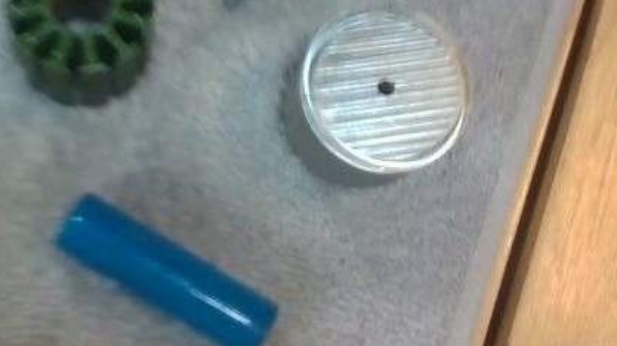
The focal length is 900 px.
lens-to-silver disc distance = 10 inches
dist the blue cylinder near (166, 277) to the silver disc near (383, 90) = 3 inches
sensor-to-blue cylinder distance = 9 inches
